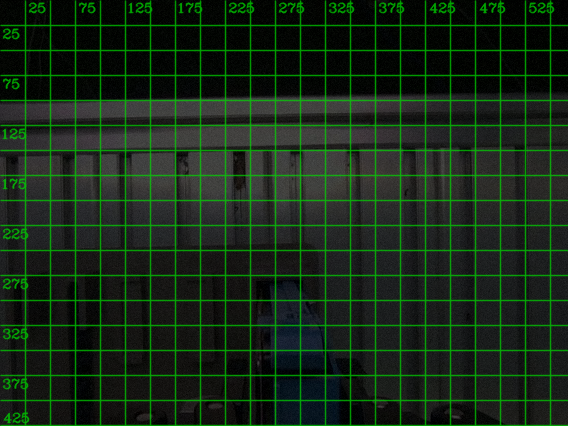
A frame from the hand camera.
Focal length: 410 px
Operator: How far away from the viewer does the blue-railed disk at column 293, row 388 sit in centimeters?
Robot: 12.3
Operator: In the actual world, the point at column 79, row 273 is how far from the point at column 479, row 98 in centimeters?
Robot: 29.3
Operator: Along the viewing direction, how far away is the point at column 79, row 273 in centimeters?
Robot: 24.8
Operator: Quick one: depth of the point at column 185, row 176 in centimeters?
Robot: 28.3
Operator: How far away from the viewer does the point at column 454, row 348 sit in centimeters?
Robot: 28.7
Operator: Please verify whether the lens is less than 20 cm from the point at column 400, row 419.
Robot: yes
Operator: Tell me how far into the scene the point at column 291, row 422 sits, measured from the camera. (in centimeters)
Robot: 12.2
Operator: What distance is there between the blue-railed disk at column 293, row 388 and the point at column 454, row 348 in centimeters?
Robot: 20.6
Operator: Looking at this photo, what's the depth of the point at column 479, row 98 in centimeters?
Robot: 28.9
